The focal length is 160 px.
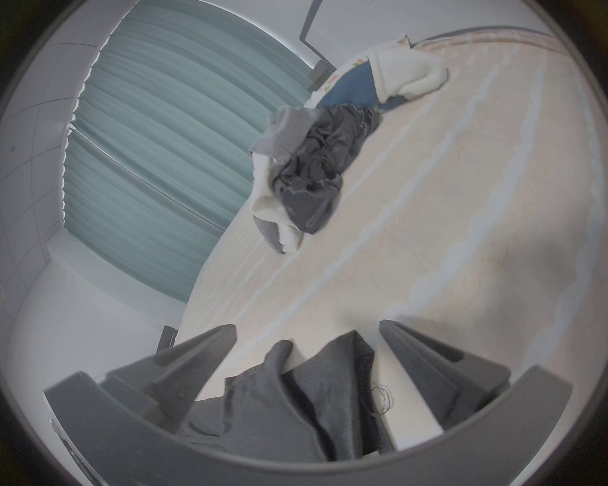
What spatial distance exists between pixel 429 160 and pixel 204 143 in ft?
5.29

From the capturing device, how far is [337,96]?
0.23 metres

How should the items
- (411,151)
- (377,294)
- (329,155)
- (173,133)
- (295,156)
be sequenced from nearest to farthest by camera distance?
(377,294)
(411,151)
(295,156)
(329,155)
(173,133)

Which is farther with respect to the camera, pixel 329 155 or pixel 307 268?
pixel 329 155

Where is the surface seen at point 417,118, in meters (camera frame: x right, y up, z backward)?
(0.161, 0.175, -0.167)

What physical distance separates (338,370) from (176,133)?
5.884 feet

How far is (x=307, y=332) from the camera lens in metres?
0.15

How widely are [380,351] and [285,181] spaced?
225mm

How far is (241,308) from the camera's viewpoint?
292 millimetres

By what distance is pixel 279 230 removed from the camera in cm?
25.9

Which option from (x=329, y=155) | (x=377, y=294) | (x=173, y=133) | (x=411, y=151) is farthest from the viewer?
(x=173, y=133)

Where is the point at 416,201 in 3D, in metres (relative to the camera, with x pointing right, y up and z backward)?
(0.101, 0.038, -0.127)

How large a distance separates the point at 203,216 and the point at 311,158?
5.421 ft

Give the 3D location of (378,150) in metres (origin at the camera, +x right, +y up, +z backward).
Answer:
(0.109, 0.136, -0.208)

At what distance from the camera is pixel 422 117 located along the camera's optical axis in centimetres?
16.0

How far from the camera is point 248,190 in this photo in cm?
145.4

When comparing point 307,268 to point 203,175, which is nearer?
point 307,268

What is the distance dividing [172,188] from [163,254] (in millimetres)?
894

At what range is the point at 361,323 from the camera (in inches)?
4.53

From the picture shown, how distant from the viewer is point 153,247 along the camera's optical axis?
5.111 ft

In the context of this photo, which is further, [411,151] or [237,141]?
[237,141]

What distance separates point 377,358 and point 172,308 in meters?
2.92

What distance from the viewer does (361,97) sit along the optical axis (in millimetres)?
216
